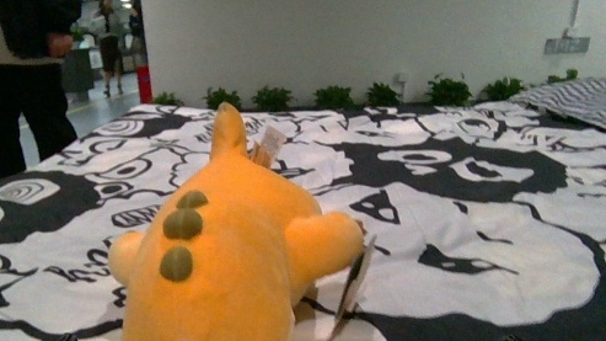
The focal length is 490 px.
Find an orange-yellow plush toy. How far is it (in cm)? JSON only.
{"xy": [234, 249], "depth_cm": 26.7}
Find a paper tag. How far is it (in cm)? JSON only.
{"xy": [266, 150], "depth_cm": 41.1}
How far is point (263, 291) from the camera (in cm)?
26.9
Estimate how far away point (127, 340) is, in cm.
26.9
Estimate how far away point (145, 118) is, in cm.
131.5
